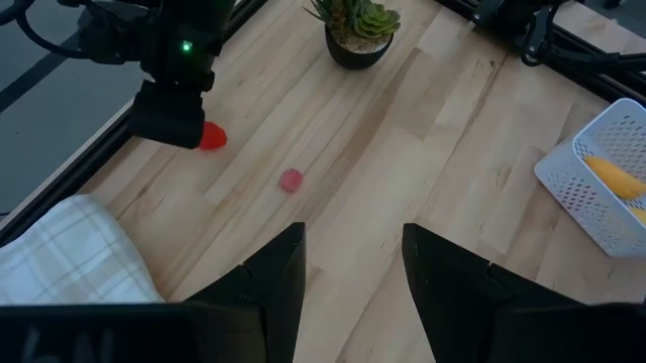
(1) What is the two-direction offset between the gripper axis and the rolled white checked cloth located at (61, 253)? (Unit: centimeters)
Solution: Move the gripper 28.4 centimeters left and 12.5 centimeters down.
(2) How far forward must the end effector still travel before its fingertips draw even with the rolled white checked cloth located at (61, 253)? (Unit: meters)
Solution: Something like 0.192 meters.
